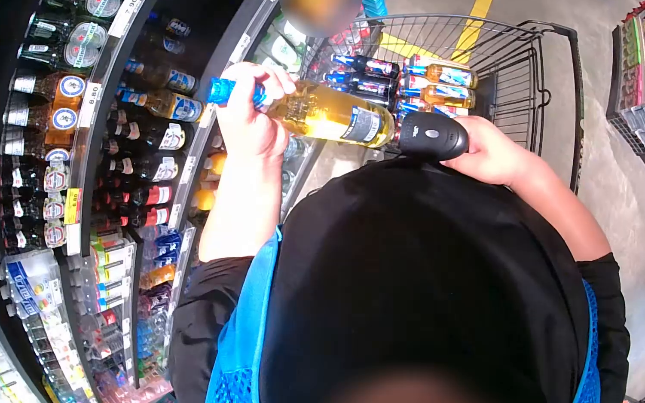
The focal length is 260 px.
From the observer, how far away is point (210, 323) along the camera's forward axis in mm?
216

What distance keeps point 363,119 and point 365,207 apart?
0.132 meters

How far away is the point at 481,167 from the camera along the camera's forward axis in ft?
0.935

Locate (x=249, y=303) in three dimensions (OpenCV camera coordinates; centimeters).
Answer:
(-6.8, 9.5, 22.7)

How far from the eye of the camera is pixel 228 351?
7.35 inches

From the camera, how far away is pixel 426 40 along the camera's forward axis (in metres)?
1.519

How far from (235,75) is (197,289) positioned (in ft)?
0.796

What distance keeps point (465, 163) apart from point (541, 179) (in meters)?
0.113

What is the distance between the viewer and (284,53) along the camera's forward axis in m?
0.849

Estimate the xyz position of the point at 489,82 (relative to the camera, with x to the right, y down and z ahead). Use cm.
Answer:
(54.9, -39.9, 68.1)

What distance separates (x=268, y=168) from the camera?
322mm

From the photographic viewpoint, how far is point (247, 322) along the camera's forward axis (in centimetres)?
20.8

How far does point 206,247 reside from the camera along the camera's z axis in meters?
0.364

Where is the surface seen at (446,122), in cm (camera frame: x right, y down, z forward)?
(15.4, -9.9, 29.2)

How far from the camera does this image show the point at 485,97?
706 mm
